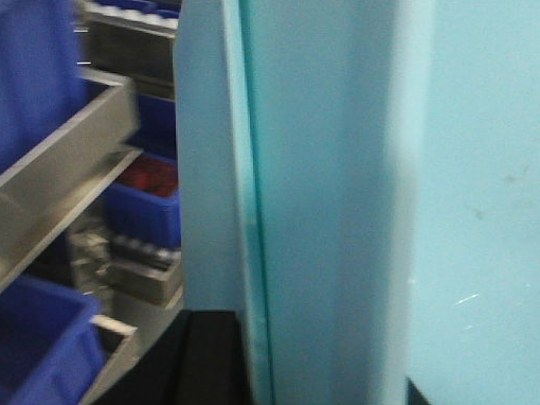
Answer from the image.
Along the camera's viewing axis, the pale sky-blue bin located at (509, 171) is nineteen centimetres out.
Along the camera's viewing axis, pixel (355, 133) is seven centimetres out.
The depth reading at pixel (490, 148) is eighteen centimetres.
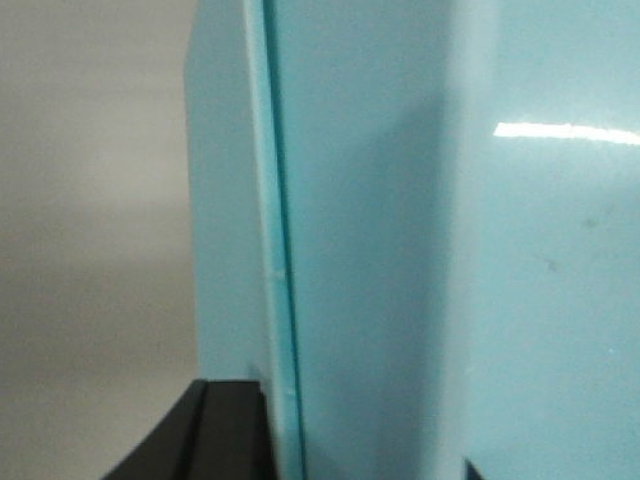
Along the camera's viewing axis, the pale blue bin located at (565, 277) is sixteen centimetres out.
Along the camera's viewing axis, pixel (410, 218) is seven centimetres out.
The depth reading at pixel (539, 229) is sixteen centimetres.
